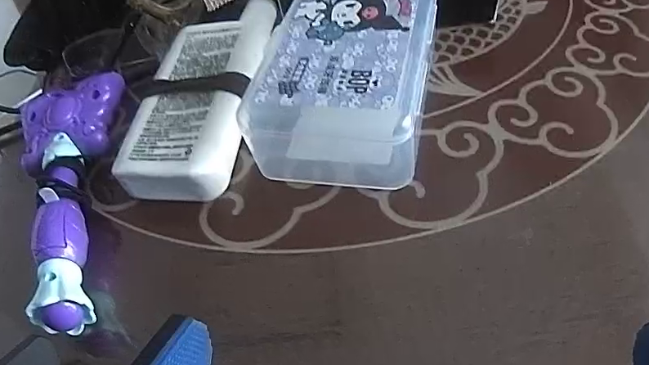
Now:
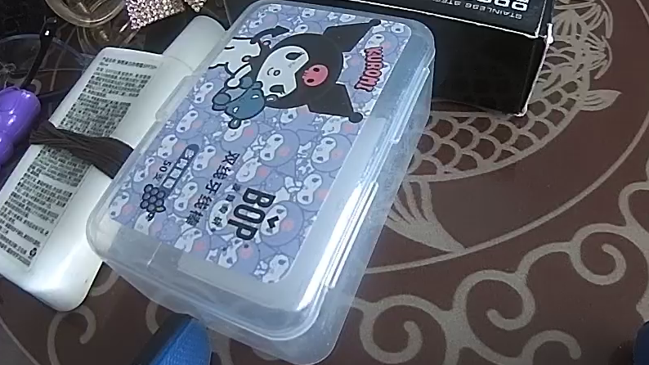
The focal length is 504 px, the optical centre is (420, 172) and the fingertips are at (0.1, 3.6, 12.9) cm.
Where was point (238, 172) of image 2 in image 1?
[342, 64]
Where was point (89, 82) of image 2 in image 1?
[182, 49]
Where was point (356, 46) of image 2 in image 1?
out of view
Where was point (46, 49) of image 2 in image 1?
[127, 38]
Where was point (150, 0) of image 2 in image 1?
out of view
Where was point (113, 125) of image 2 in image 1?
[221, 67]
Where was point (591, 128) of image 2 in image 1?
[536, 22]
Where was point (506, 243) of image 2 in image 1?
[507, 85]
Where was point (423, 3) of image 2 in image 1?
out of view
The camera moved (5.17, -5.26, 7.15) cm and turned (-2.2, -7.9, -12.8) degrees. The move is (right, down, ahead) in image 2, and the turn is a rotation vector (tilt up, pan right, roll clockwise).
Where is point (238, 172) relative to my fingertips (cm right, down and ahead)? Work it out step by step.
In image 1: (342, 64)
Lens distortion: small
Without the rotation = (342, 64) rotated by (2.2, 7.9, 12.8) degrees = (439, 38)
Parallax in x = 439 - 238 = 201 px
Pixels from centre = 439 - 420 = 19 px
Depth = (focal length · move right - pixels from centre · move ahead) / parallax = (504 · 5.17 - 19 · 7.15) / 201 = (2605.68 - 135.85) / 201 = 2469.83 / 201 = 12.3 cm
Right of the camera ≈ -4.6 cm
Down from the camera ≈ 0.0 cm
Offset = (right, down, depth) - fingertips = (-4.6, 0.0, 12.3) - (0.1, 3.6, 12.9) = (-4.7, -3.6, -0.6) cm
Between the fingers? no
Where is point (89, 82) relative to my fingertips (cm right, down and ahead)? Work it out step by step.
In image 1: (182, 49)
Lens distortion: too large to triangulate
Estimated depth ≈ 14.7 cm
Right of the camera ≈ -11.6 cm
Down from the camera ≈ -3.2 cm
Offset = (right, down, depth) - fingertips = (-11.6, -3.2, 14.7) - (0.1, 3.6, 12.9) = (-11.7, -6.8, 1.8) cm
Between the fingers? no
